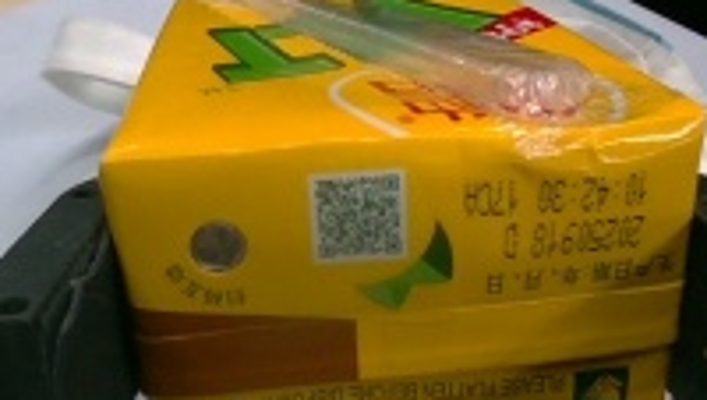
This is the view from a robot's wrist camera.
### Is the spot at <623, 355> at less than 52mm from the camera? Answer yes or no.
no

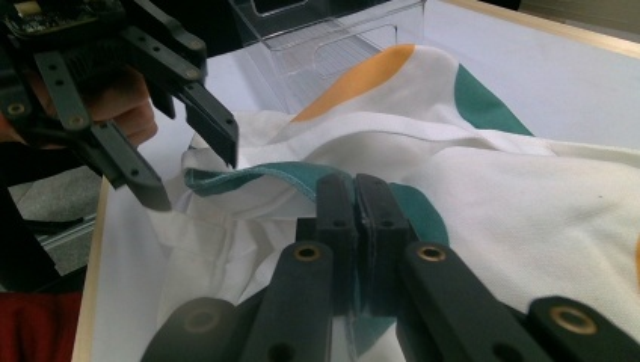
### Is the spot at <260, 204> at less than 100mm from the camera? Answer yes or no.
no

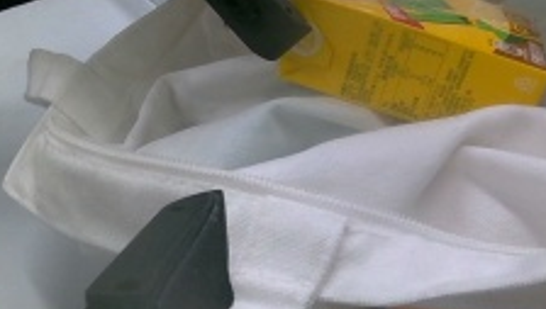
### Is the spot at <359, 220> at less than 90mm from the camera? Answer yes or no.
no

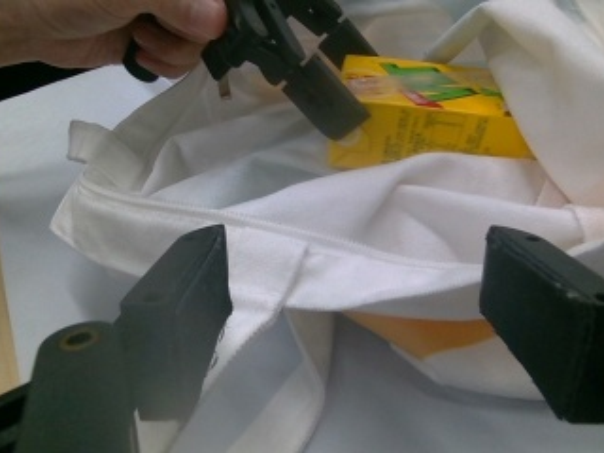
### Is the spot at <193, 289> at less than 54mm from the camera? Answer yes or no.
no

